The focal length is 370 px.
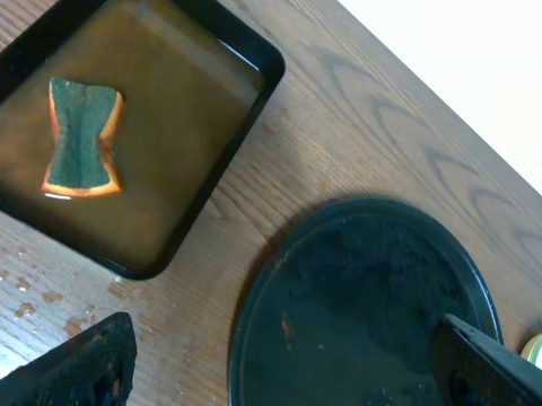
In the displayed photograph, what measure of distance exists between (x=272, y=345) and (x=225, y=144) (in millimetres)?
202

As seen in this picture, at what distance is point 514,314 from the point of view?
0.51 meters

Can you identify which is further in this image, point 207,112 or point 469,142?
point 469,142

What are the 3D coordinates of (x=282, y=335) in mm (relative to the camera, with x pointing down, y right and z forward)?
(129, 12, 355)

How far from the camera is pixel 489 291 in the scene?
495mm

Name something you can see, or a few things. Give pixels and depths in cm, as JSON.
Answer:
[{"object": "tray", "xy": [372, 294], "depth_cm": 40.8}, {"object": "green-and-orange sponge", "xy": [85, 138], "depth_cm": 29.8}]

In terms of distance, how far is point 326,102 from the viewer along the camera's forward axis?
1.468 ft

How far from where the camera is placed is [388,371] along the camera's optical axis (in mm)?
395

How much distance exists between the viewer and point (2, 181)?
0.949 ft

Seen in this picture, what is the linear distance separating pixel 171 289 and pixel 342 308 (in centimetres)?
18.0

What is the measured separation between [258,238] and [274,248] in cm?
2.0

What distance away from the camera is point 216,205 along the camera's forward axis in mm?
361

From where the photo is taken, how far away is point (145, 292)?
1.039 ft

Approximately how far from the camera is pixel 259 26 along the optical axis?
0.43 metres

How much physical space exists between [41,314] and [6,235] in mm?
66

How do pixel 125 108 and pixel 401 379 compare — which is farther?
pixel 401 379

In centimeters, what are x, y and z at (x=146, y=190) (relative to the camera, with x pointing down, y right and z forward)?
(-1.2, -11.2, 33.4)
